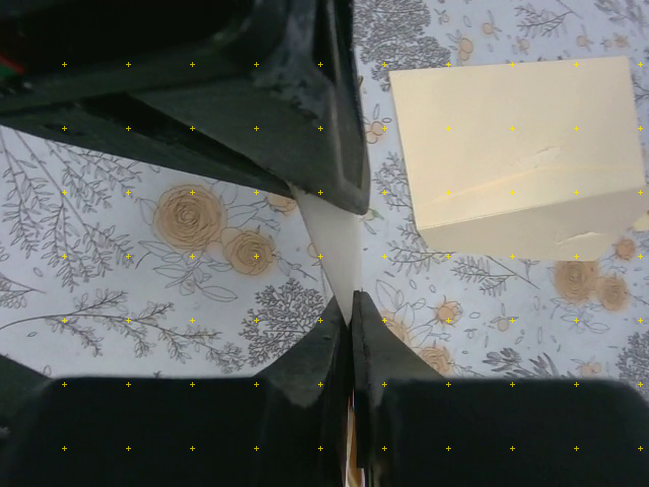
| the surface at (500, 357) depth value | 31.6 cm |
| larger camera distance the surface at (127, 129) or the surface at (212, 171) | the surface at (212, 171) |
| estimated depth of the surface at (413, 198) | 30.1 cm |
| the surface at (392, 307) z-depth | 29.6 cm |
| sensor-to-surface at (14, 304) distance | 24.5 cm |
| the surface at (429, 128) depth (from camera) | 30.5 cm |
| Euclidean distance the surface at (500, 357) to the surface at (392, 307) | 9.5 cm |
